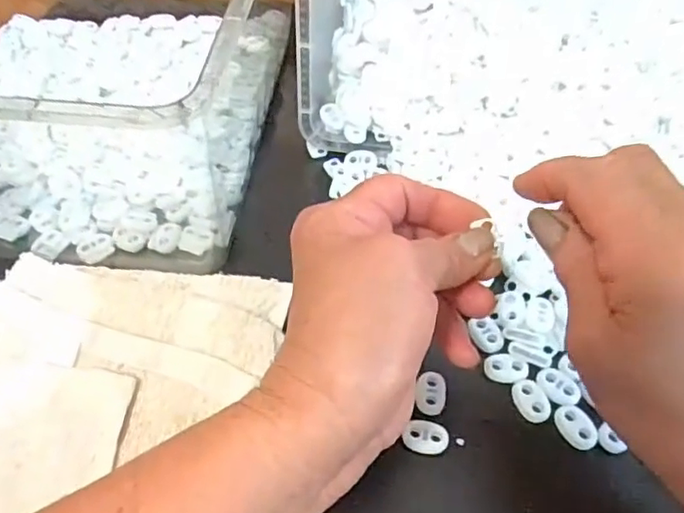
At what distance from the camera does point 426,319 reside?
0.222 metres

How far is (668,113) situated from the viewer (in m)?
0.387

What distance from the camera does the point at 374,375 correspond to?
20.8 centimetres

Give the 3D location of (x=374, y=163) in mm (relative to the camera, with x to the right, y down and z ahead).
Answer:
(22, -63, 414)

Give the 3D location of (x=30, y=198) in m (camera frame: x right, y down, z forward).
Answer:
(-0.204, -0.038, 0.391)

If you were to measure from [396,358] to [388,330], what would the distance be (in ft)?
0.034

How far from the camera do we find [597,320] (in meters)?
0.209

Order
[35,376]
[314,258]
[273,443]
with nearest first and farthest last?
[273,443] → [314,258] → [35,376]

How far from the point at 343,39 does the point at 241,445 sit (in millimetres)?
305

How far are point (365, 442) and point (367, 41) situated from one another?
296 mm

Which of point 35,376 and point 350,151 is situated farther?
point 350,151

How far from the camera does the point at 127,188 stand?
39.0 cm

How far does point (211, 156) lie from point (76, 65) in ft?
0.533

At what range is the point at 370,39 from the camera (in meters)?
0.418

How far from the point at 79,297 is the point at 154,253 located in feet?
0.177

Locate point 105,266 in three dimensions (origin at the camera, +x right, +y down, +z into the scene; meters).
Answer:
(-0.142, 0.006, 0.362)

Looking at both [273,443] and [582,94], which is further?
[582,94]

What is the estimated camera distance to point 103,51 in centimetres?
48.4

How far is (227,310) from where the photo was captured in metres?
0.330

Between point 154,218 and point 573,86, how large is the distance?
0.915ft

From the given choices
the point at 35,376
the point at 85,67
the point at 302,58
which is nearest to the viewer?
the point at 35,376

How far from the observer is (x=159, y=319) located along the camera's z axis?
326 mm

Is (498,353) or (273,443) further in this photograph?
(498,353)
